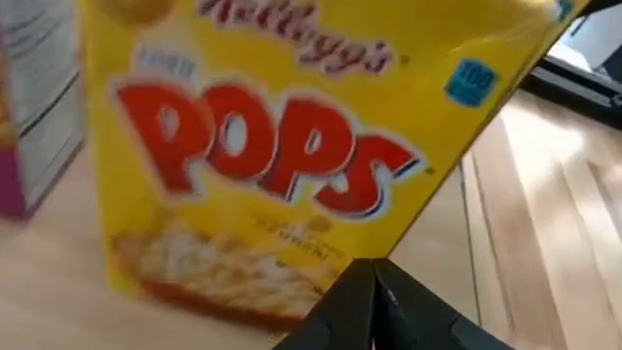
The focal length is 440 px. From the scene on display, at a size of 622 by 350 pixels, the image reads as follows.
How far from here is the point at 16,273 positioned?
178 mm

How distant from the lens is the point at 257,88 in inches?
3.94

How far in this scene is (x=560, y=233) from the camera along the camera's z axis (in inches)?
12.33

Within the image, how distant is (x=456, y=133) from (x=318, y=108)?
0.032 meters

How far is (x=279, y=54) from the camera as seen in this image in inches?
3.71

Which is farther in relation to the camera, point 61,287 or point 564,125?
point 564,125

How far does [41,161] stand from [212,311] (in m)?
0.097

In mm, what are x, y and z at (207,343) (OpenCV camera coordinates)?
(-43, 70, 178)

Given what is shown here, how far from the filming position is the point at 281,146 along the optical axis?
0.109 metres

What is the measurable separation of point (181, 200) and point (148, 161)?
0.59 inches

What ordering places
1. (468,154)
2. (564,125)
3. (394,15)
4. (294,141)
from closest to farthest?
(394,15) < (294,141) < (468,154) < (564,125)

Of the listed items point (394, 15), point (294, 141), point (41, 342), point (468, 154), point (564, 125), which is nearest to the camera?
point (394, 15)

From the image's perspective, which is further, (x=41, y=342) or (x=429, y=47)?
(x=41, y=342)

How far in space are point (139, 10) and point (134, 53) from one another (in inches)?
0.40

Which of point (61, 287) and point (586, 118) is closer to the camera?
point (61, 287)

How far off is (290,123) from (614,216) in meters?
0.366

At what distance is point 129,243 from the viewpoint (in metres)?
0.150

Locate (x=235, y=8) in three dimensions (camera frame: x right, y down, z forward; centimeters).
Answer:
(-1.5, -3.3, 9.0)

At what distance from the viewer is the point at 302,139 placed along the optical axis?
0.106m

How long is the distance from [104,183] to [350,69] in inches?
3.22

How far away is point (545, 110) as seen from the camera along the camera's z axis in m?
0.447

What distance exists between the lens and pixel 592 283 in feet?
0.941

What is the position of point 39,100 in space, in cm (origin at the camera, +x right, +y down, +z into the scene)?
(-10.5, -2.8, 17.6)
